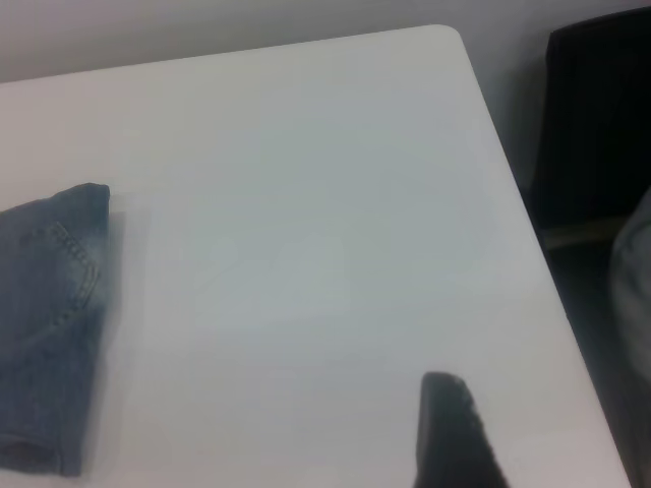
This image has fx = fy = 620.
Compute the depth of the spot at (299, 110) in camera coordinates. Roughly 597mm from the viewpoint.
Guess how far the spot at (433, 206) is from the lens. That's 512mm.
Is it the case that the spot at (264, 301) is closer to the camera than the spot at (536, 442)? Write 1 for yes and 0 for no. 0
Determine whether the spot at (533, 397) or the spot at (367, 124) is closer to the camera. Going with the spot at (533, 397).
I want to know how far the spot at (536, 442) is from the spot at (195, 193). My estimate is 336mm.
